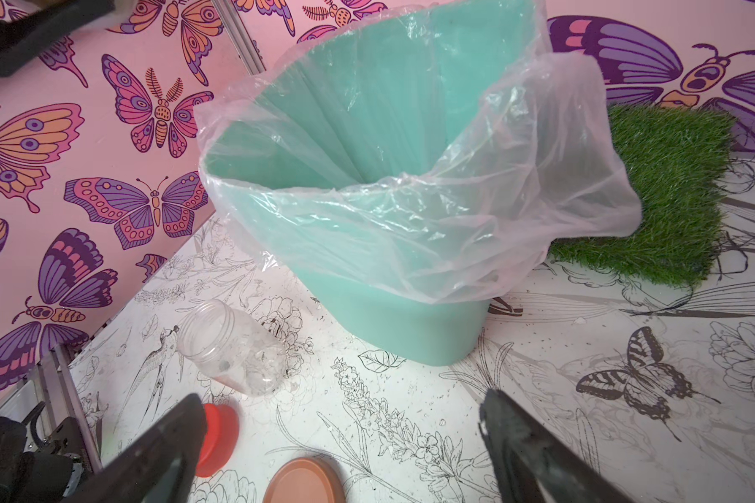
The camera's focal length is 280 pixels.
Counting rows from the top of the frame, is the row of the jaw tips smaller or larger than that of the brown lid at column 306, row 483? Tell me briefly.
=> The row number is smaller for the jaw tips.
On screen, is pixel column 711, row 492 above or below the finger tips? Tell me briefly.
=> In the picture, pixel column 711, row 492 is below the finger tips.
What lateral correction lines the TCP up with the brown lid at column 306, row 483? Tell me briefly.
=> About 3.8 cm to the left, I think.
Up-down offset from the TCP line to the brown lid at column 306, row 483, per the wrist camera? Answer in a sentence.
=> Go 23.5 cm down.
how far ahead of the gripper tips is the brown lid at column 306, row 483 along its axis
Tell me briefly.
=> Still 9.3 cm.
